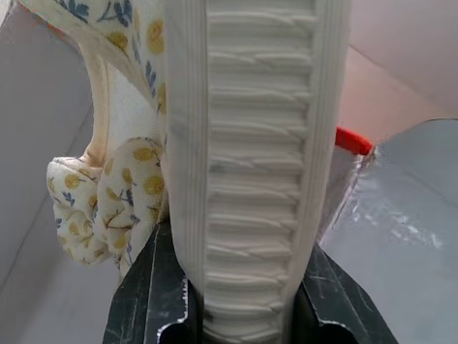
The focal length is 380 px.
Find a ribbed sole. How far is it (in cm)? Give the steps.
Pixel: (257, 48)
Edges: (166, 177), (326, 179)
Apparent span = √((326 - 166)² + (179 - 177)²) = 160 px
Actual span ≈ 2.4 cm
Distance from the camera = focal length · actual span / apparent span = 380 · 2.4 / 160 = 5.7 cm
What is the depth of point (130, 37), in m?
0.071
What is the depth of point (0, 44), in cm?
14.7
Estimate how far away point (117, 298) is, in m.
0.062
